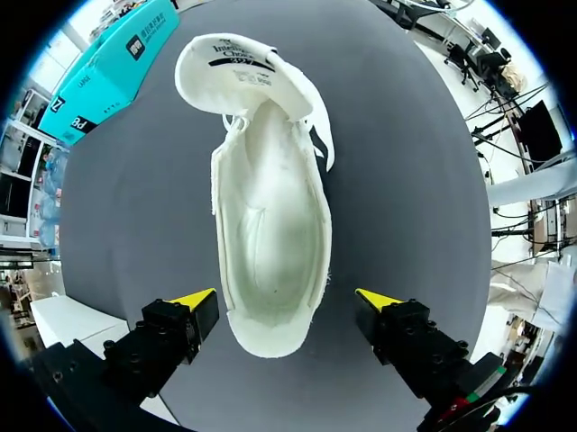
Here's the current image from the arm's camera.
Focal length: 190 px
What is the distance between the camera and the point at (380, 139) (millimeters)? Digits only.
214
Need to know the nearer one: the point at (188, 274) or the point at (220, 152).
point at (220, 152)
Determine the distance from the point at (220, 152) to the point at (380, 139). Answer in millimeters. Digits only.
208
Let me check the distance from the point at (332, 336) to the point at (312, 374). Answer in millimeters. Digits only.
69
